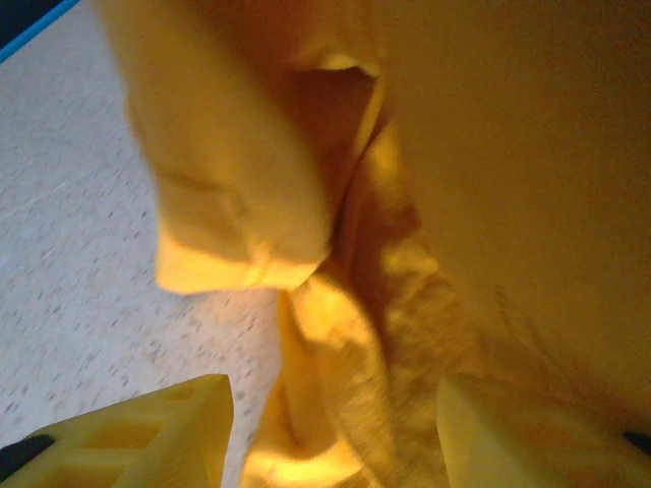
> From the camera, how far is the point at (336, 339) in cm?
16.5 centimeters
> Measure how much further back the point at (40, 360) is relative to the point at (174, 450). (in cm)
14.9 centimeters
> Checking: how far is the t-shirt at (346, 336) from my camera right now in cm?
16.4 centimeters
> I want to know how far the point at (259, 353) is from the camera. (in cm)
18.1 centimeters
> Range to the point at (418, 293) in cm?
16.8 centimeters
> Depth order question: does the point at (133, 175) come after the point at (363, 296) going away from the camera? Reply YES or NO.
YES
> For the log: distance between the t-shirt at (346, 336) and the point at (363, 296) in cm?
2.0 centimeters
